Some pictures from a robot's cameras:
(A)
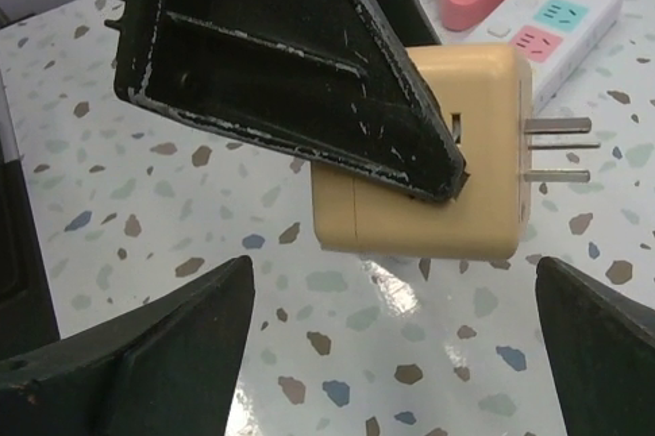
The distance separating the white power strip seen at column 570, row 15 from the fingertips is 14 in.
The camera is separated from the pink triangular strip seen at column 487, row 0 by 18 in.
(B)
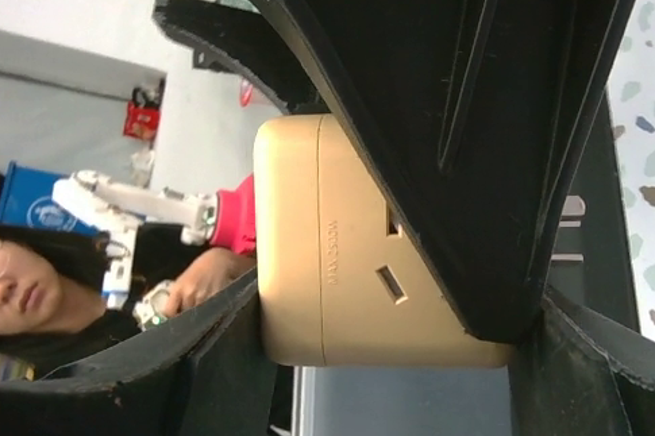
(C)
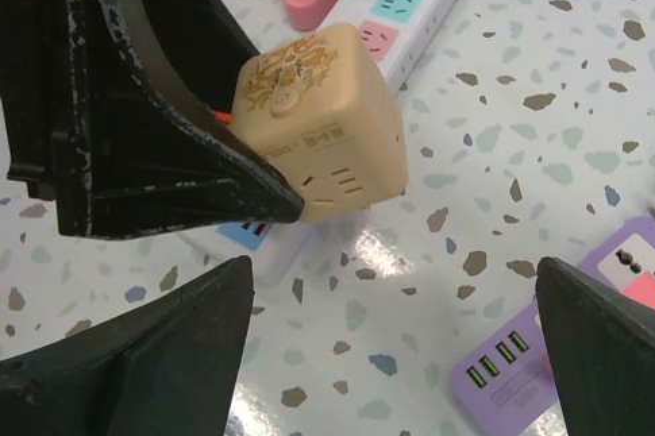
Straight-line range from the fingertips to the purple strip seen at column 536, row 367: 7 in.
